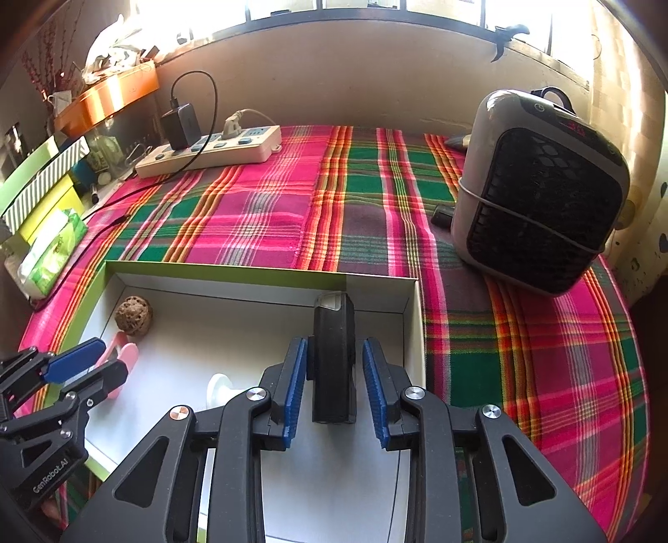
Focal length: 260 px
From the lens, the dark grille at (538, 201) is about 107 millimetres away.
The distance between the lens and the white power strip at (209, 153) is 288 millimetres.
Looking at the surface at (297, 72) and the surface at (226, 169), the camera sits closer to the surface at (226, 169).
From the camera's viewpoint, the closer of the surface at (426, 158) and the surface at (205, 313) is the surface at (205, 313).
